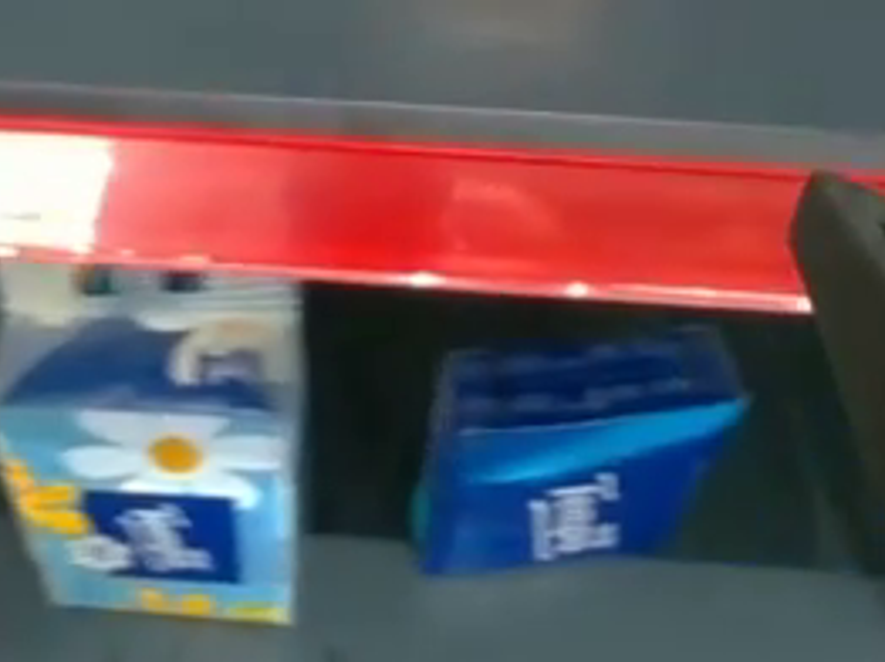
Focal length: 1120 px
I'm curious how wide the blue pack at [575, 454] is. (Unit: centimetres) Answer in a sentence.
Measured across, the blue pack at [575, 454] comes to 16.0cm.

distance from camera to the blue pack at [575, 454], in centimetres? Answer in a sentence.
Looking through the camera, the blue pack at [575, 454] is about 56.7cm away.

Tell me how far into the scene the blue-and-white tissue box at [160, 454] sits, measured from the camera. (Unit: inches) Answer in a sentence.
The distance from the camera to the blue-and-white tissue box at [160, 454] is 20.2in.

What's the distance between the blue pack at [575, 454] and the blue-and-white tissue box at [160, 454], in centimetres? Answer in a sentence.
The actual distance between the blue pack at [575, 454] and the blue-and-white tissue box at [160, 454] is close to 21.3cm.

